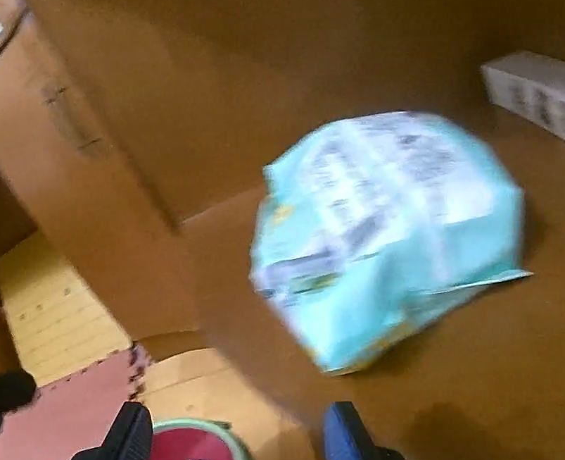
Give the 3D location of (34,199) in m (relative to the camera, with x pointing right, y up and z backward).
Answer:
(-0.485, 0.076, -0.760)

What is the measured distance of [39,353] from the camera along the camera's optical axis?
3.806ft

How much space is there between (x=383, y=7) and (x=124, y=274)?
70.0 cm

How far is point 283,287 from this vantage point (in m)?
0.226

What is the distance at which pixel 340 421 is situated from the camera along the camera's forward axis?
103mm

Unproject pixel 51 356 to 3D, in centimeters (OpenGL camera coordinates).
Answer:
(-70.5, -36.9, -115.0)

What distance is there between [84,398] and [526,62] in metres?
1.165

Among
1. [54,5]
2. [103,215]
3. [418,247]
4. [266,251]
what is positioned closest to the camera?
[418,247]

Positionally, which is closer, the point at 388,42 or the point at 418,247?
the point at 418,247

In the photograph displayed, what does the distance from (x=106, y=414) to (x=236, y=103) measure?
86.0 centimetres

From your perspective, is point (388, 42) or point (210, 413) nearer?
point (388, 42)

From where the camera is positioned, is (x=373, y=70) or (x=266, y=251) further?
(x=373, y=70)

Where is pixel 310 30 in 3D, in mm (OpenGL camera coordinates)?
(27, 175, -351)

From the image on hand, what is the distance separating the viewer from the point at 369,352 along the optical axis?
0.183 meters

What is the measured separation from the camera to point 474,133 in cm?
32.9

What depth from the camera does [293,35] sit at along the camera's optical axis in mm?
352

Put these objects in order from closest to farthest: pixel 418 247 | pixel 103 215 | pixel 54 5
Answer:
pixel 418 247
pixel 54 5
pixel 103 215

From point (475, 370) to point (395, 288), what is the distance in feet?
0.165

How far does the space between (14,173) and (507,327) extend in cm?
84.7

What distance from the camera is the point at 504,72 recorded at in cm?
31.7

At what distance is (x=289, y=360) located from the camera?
8.18 inches

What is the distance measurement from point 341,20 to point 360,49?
0.104 ft

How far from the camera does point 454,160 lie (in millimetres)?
208
